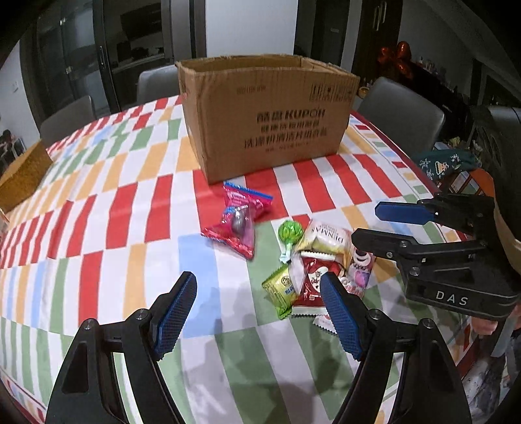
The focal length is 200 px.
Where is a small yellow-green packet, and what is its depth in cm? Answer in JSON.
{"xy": [277, 284], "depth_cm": 16.6}
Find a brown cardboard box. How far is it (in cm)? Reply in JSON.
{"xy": [266, 111], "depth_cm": 20.5}
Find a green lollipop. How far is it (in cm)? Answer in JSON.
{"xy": [290, 230], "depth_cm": 19.9}
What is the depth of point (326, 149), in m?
0.305
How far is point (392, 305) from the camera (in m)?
0.170
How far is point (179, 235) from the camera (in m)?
0.216
